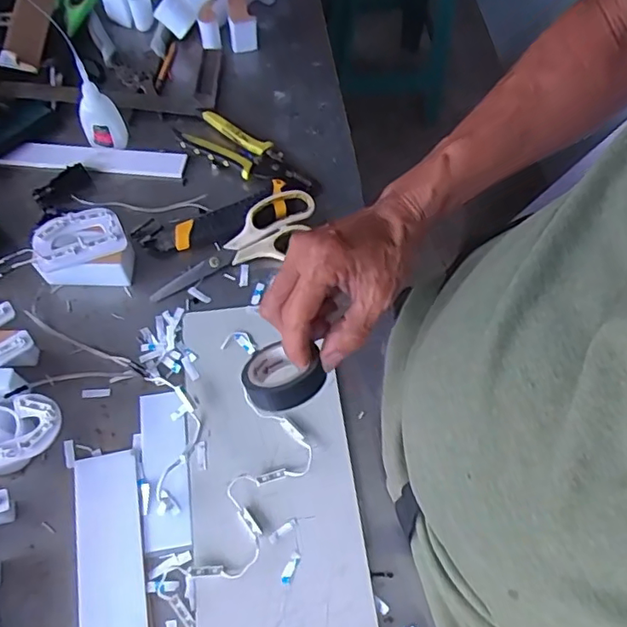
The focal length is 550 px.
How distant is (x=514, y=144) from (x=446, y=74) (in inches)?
66.91

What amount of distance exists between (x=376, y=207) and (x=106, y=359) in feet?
0.962

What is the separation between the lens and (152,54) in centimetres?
67.3

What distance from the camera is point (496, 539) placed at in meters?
0.280

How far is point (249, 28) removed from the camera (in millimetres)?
680

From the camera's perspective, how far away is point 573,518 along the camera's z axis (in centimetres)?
24.5

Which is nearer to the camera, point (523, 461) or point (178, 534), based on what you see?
point (523, 461)

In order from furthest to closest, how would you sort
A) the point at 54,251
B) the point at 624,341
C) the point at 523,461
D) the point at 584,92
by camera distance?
the point at 54,251
the point at 584,92
the point at 523,461
the point at 624,341

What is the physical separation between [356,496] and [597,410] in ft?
0.895

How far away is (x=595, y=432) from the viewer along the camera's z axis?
0.237 meters

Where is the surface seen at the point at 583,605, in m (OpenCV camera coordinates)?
(0.121, 0.131, 0.247)

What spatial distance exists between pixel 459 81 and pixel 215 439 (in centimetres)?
188.2

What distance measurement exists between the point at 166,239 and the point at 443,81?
1654mm

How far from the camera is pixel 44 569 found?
17.39 inches

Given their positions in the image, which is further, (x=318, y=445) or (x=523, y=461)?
(x=318, y=445)

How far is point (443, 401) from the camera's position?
307 mm

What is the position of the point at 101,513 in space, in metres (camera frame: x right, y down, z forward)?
(-0.176, 0.166, 0.458)

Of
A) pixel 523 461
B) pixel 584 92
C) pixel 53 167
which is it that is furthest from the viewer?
pixel 53 167

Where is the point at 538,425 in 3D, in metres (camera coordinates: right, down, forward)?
(0.107, 0.053, 0.262)

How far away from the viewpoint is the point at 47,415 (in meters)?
0.445

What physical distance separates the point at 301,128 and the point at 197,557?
0.474m

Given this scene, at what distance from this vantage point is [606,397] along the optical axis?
23.5cm
